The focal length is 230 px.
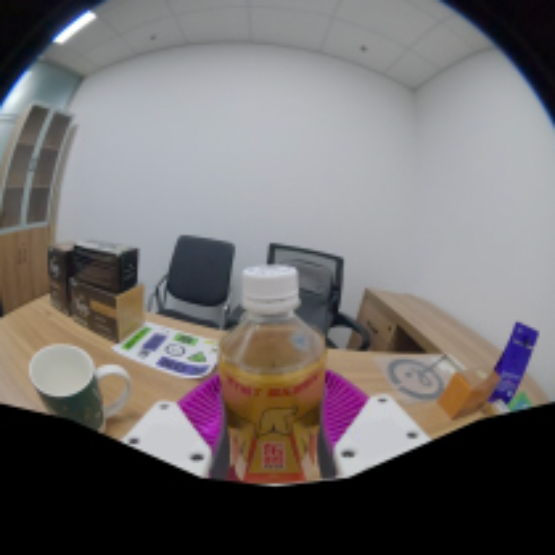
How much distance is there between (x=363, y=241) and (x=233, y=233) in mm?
907

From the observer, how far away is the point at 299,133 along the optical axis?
137.1 centimetres

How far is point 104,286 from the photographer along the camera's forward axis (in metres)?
0.318

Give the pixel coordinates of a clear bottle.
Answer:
[273, 379]

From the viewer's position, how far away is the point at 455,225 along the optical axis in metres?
1.055

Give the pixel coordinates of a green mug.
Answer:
(67,384)

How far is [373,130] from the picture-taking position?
1.382 meters

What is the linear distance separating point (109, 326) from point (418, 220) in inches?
73.47

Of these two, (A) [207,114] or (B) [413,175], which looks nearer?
(A) [207,114]

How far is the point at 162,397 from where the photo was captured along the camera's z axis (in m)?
0.264

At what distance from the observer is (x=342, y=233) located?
1.543 metres

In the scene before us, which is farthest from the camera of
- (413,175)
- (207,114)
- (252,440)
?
(413,175)

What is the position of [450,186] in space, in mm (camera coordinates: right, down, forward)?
(1134, -594, 1090)

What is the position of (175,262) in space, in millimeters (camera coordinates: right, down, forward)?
(-622, -89, 1316)

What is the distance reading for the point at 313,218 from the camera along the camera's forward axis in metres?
1.511

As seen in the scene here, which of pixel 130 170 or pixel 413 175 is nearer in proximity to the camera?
pixel 130 170

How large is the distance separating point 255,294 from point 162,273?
165.1cm

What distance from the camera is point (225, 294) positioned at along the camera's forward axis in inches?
51.85

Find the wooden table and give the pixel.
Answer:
[19, 352]

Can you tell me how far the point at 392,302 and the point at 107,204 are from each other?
81.38 inches
